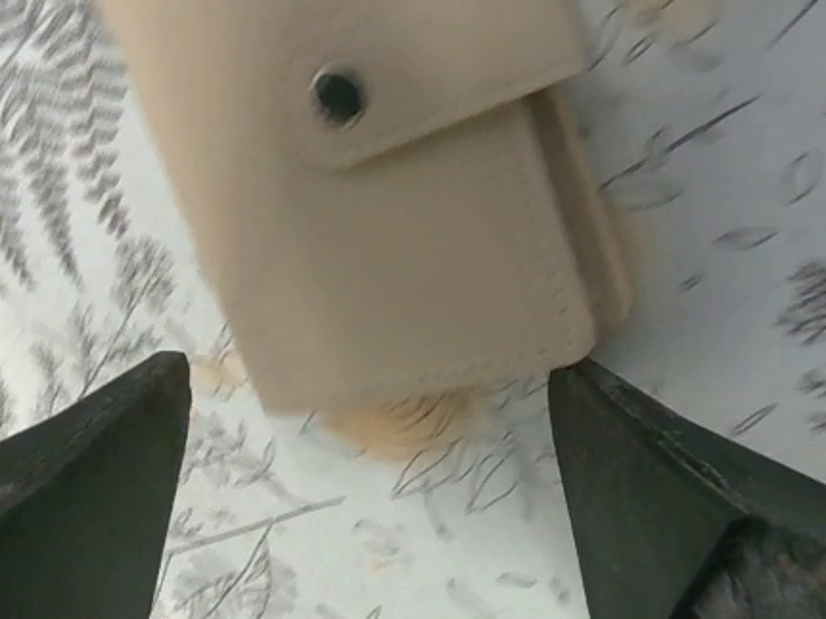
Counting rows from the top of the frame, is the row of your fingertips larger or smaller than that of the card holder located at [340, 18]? larger
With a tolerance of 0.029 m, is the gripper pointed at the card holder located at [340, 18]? no
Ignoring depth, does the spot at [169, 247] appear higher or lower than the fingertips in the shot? higher
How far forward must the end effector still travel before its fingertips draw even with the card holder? 0.033 m
